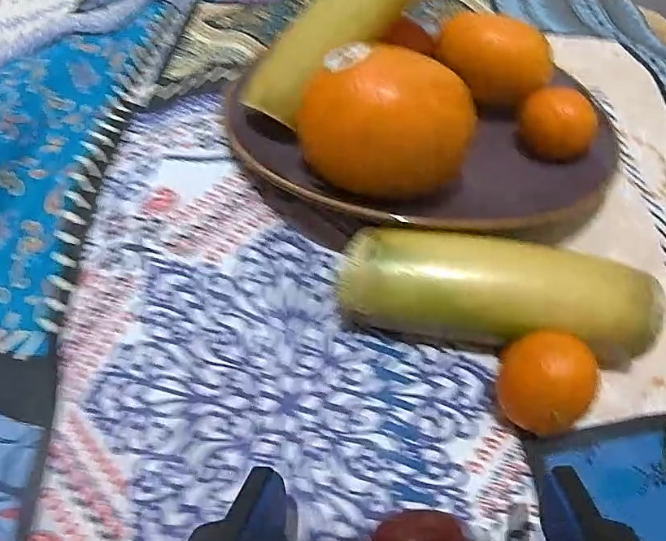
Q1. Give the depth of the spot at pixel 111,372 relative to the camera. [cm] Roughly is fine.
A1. 16 cm.

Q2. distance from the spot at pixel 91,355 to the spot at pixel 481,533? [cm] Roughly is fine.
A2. 14 cm.

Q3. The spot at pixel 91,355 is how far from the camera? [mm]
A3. 163 mm.

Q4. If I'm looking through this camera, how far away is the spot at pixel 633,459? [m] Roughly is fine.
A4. 0.14 m.

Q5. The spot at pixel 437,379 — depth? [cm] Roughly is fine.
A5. 16 cm.

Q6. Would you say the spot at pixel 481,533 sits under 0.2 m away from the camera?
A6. Yes.

